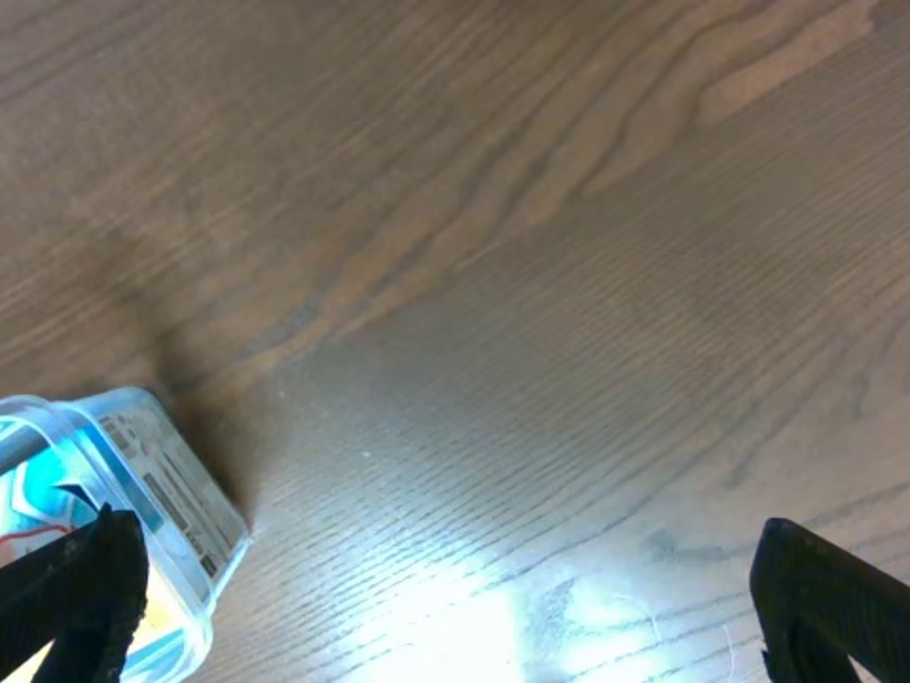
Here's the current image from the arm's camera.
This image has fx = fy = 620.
Forward gap along the tool axis between gripper tips and the container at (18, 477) in inches? approx. 6.9 in
Which way is the container from the gripper, left or right? left
